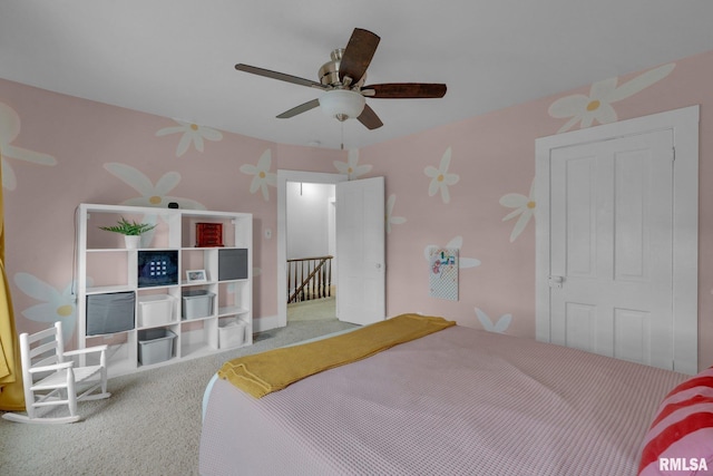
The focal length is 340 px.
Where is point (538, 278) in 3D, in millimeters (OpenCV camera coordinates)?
(1615, 355, 3000)

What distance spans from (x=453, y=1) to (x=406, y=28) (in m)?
0.31

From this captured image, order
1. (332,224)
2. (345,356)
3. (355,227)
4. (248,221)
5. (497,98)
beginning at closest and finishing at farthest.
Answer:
(345,356) → (497,98) → (248,221) → (355,227) → (332,224)

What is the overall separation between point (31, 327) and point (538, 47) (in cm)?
432

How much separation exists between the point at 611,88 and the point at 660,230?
113cm

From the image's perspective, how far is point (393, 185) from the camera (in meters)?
4.23

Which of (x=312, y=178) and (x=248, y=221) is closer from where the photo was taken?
(x=248, y=221)

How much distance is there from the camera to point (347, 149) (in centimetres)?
478

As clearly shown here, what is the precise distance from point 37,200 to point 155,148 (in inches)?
40.6

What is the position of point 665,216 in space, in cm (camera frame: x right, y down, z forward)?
(217, -15, 237)

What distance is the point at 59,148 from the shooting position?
284 centimetres

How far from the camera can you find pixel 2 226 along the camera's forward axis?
7.27ft

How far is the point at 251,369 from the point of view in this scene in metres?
1.60

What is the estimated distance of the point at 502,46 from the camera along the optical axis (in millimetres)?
2191

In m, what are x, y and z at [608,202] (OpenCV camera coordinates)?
(1.95, -0.28, 2.62)

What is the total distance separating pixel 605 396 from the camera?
139cm

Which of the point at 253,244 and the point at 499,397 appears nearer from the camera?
the point at 499,397

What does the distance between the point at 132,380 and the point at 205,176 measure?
2076mm

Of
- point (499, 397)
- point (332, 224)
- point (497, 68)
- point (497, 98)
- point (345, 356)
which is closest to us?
point (499, 397)

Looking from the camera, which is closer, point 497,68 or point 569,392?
point 569,392

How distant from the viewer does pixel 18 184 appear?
8.75ft

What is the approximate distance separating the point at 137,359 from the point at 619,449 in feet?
11.4

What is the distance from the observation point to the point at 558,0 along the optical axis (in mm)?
1759
